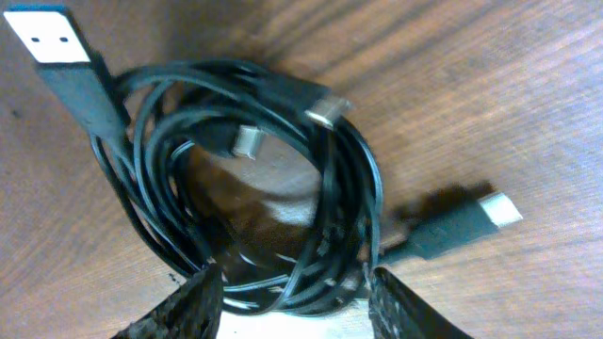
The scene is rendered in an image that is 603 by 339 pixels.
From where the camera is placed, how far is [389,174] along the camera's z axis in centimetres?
10.1

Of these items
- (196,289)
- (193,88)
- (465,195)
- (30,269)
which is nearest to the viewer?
(196,289)

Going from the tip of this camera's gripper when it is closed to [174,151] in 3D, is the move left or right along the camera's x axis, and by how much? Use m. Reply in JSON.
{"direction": "left", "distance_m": 0.047}

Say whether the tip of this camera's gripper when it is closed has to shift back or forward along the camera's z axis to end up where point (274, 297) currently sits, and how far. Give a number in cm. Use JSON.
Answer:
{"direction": "forward", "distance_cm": 1.9}

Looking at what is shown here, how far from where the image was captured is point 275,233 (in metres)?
0.13

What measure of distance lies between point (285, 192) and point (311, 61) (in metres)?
0.05

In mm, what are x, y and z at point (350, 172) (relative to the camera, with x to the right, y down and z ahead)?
(15, 1, 92)

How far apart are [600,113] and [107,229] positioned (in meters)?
0.23

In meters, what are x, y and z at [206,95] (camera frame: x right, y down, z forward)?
(-0.033, -0.026, 0.110)

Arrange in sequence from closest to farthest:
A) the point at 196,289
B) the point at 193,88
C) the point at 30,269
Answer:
1. the point at 196,289
2. the point at 193,88
3. the point at 30,269

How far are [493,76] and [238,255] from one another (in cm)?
10.9

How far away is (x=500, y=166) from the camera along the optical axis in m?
0.09

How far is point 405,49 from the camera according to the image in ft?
0.28

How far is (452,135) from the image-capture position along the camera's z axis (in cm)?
8.9

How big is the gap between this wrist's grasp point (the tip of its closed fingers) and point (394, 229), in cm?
3.9

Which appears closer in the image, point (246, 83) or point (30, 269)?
point (246, 83)

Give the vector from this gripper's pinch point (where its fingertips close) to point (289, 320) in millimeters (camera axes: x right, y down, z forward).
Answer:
(-4, 40, 56)

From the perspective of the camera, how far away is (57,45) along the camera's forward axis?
0.242 feet

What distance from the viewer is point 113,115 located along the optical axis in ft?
0.30

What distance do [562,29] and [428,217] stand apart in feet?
0.20

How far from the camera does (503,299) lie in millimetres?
102

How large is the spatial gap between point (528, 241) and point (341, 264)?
57mm

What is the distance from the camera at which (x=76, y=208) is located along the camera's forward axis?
190 mm

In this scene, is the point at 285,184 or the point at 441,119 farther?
the point at 285,184

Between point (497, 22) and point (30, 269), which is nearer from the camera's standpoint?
point (497, 22)

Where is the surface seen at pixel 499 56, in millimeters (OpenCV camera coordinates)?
(51, -28, 77)
